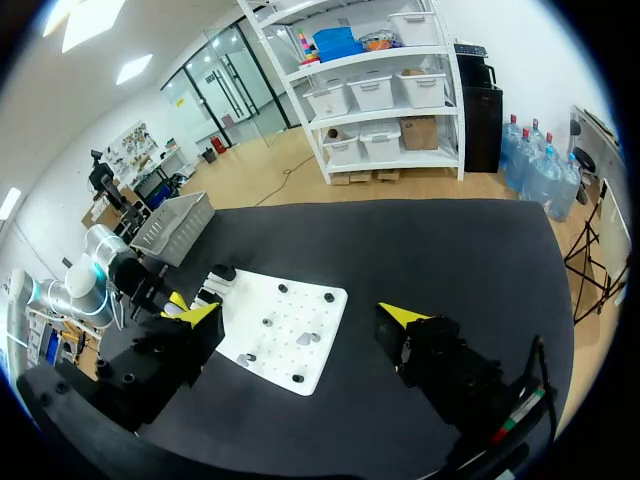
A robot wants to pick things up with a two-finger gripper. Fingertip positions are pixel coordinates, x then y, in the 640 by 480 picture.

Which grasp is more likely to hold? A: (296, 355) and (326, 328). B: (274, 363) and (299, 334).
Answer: A

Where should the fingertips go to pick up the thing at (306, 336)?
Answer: [[309, 363], [312, 319]]

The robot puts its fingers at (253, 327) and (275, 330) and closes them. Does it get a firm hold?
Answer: No

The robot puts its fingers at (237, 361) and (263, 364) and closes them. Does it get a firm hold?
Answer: Yes

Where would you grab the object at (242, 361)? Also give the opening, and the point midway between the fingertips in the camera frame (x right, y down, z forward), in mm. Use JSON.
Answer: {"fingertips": [[246, 371], [252, 349]], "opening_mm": 36, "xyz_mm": [-82, 181, 254]}

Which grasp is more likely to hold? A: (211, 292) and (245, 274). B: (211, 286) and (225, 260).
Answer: B

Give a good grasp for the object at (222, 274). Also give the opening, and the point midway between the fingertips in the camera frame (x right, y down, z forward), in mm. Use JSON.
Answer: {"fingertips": [[211, 283], [244, 265]], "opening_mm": 86, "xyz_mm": [-156, 82, 389]}

